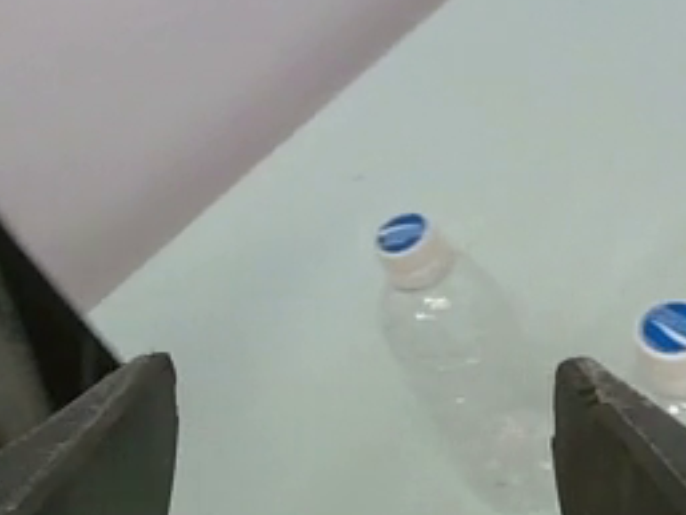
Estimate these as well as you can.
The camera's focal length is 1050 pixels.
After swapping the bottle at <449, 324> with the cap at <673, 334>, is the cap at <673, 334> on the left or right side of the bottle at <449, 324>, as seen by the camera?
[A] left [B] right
[A]
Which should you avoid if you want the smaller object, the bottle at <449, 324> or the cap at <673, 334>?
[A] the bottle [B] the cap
[A]
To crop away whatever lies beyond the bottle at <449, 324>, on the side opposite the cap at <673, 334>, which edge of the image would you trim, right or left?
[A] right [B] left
[B]
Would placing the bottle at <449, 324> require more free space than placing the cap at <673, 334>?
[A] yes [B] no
[A]
